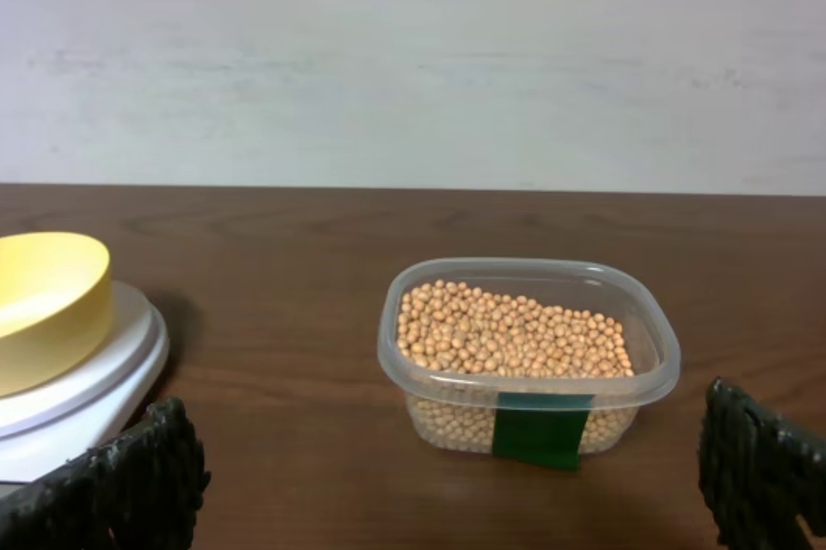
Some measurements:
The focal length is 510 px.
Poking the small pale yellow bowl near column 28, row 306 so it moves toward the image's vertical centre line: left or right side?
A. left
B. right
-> A
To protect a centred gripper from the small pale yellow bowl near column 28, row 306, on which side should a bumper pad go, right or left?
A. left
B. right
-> A
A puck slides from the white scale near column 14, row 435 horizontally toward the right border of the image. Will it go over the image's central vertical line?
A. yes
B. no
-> A
